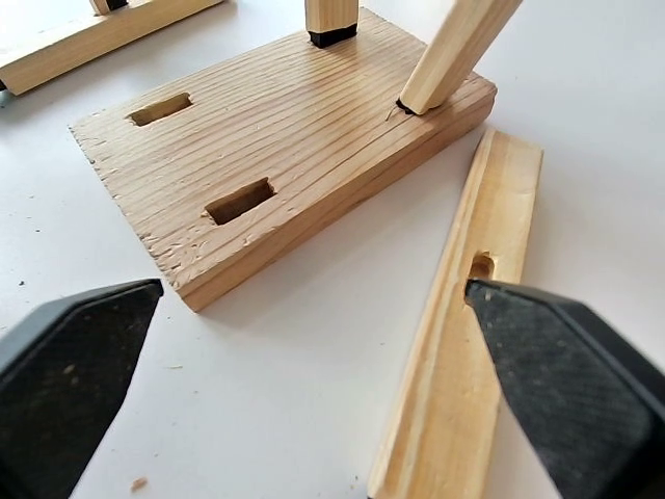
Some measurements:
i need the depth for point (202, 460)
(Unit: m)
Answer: Around 0.123 m.
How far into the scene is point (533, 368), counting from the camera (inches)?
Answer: Depth: 2.6 in.
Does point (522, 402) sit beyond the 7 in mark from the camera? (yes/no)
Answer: no
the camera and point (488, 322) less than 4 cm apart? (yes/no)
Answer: no
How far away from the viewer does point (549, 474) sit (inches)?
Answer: Depth: 2.4 in.
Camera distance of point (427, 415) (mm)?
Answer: It's roughly 114 mm from the lens.
